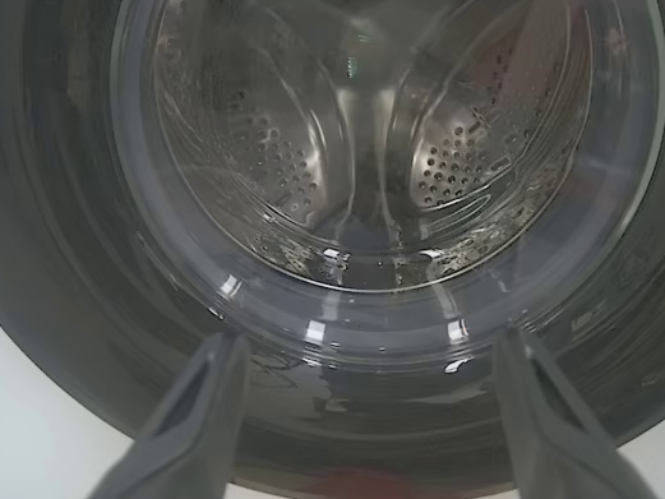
Camera-to-pixel x=620, y=195 range (cm)? Format: JSON
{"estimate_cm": 37.2}

Please give distance of pixel x=169, y=151 from pixel x=149, y=60. (in cm) Format: JSON
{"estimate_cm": 5.2}

Is distance camera to pixel x=175, y=124 smaller than 20 centimetres? Format: JSON
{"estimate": false}

Guess how far pixel x=149, y=60 is from the lens. (in cm) Format: JSON
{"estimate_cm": 35.4}

